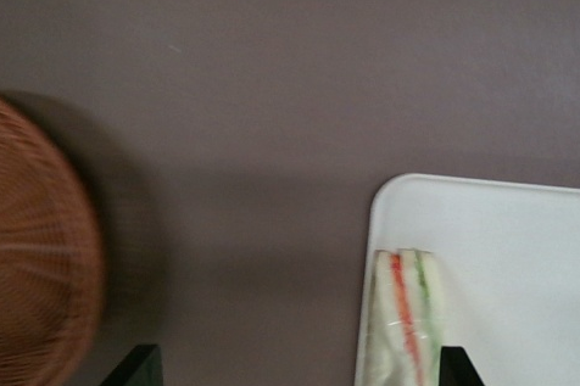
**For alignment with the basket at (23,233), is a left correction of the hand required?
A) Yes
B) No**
A) Yes

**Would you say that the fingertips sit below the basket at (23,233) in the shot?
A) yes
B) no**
A) yes

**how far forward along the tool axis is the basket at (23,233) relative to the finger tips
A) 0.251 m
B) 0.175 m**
A) 0.251 m

